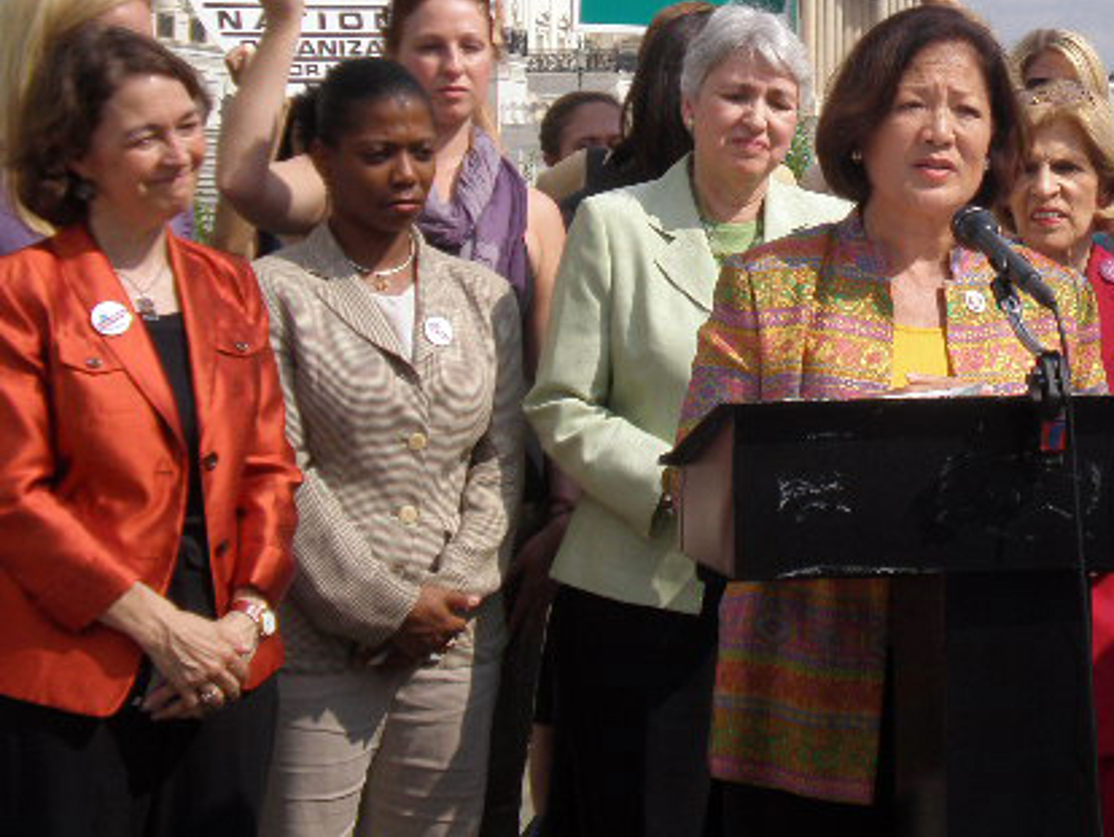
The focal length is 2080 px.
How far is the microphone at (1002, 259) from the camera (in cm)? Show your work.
Edge pixels: (960, 211), (1054, 307)
Real span parallel to the image plane ≈ 19.5 cm
Span in pixels = √((1054 - 960)² + (307 - 211)²) = 134 px
Depth = focal length × real span / span in pixels = 2080 × 19.5 / 134 = 302.7 cm
